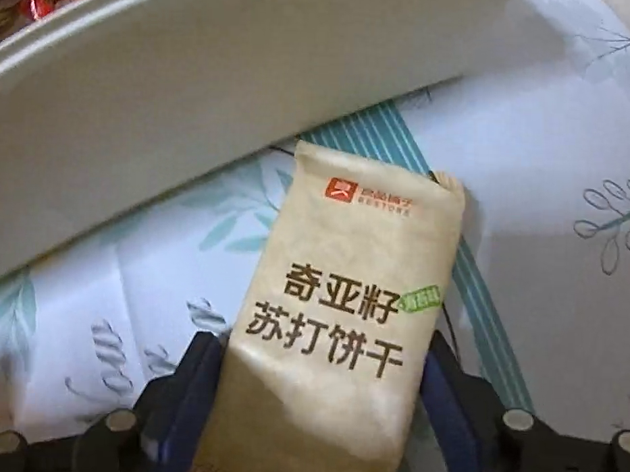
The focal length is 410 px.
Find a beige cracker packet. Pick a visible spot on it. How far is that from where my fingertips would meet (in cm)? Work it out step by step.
Where the fingertips would meet: at (321, 345), depth ≈ 12.9 cm
Beige cracker packet: at (302, 444), depth ≈ 9.5 cm
Forward = object depth - fingertip depth = 9.5 - 12.9 = -3.4 cm
Right of the fingertips ≈ -0.5 cm
Down from the fingertips ≈ 1.8 cm
Total distance = √(forward² + right² + down²) = √((-3.4)² + (-0.5)² + 1.8²) = 3.9 cm
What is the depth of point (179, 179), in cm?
12.6
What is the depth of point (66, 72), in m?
0.067
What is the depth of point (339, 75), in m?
0.117
